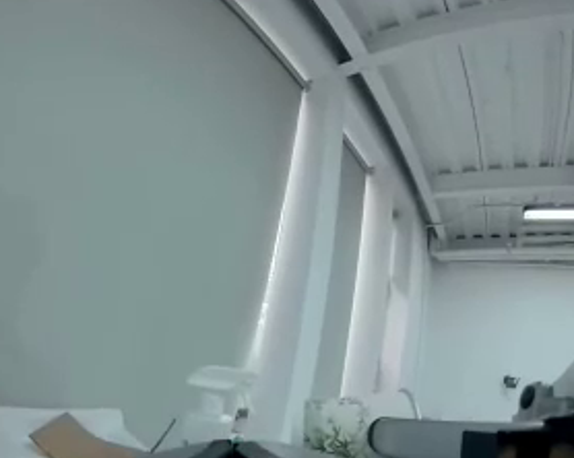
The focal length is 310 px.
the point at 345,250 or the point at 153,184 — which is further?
the point at 345,250

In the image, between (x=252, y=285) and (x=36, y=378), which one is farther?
(x=252, y=285)

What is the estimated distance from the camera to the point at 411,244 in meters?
3.370

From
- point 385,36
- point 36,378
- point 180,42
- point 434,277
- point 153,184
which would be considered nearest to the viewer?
point 36,378

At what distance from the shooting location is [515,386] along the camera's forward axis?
3.170m

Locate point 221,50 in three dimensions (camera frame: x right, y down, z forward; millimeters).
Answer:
(-272, -832, 1363)

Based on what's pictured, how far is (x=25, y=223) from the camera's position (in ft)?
2.086

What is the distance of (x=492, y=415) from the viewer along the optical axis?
123.17 inches

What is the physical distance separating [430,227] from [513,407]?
252.1cm

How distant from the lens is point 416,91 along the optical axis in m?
2.373

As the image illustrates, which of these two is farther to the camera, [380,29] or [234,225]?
[380,29]

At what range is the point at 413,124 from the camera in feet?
8.940

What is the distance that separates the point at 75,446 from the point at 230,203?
1.069m

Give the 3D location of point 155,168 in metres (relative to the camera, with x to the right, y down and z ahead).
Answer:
(-0.442, -0.222, 1.019)

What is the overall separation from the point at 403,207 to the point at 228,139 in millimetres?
2634

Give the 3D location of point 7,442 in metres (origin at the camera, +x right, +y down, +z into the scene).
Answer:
(-0.489, 0.362, 0.327)

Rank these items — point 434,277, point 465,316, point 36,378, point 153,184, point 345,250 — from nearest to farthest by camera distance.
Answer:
point 36,378 < point 153,184 < point 345,250 < point 465,316 < point 434,277

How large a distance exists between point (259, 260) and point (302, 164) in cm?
62.4

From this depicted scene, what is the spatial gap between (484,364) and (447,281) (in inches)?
46.16

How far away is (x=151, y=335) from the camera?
3.044ft

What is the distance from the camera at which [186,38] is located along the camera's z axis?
118.7cm

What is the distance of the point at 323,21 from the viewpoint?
1846mm

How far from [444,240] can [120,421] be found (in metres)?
4.498
